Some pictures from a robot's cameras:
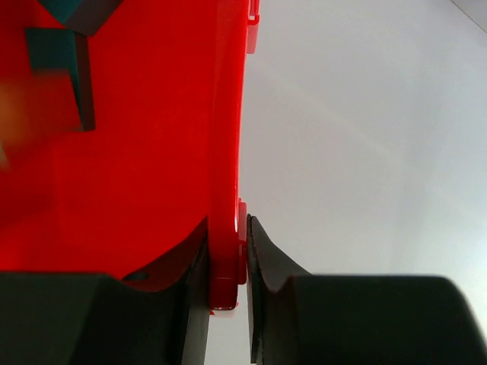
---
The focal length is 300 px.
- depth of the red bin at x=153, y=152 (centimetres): 17.5
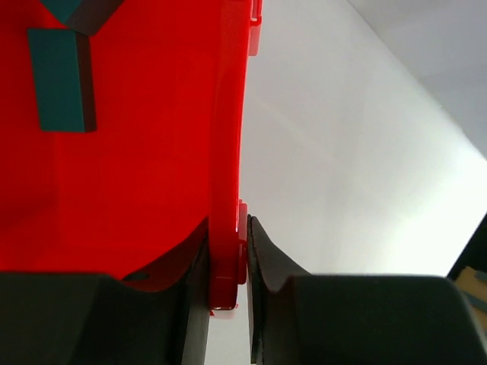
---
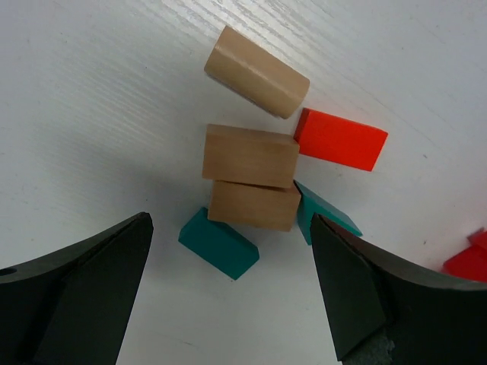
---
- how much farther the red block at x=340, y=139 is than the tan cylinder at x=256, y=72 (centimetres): 2.7
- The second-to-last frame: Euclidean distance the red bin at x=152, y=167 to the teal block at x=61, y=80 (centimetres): 6.9
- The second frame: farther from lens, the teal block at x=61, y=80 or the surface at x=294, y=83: surface at x=294, y=83
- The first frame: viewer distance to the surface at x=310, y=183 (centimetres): 49.8
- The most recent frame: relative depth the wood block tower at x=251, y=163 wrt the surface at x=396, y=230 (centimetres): -5.3
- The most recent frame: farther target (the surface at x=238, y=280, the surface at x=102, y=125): surface at x=238, y=280
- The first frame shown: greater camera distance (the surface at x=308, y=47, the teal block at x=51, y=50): surface at x=308, y=47
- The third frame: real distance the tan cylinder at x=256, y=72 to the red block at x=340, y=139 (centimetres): 6.3
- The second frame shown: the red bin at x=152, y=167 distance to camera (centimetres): 18.5
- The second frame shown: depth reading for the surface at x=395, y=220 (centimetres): 69.1
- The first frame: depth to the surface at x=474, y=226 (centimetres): 55.0
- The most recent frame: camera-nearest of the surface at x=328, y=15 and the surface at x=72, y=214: surface at x=328, y=15
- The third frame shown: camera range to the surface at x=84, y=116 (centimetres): 16.6
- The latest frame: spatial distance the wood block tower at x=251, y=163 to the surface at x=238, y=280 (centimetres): 10.1
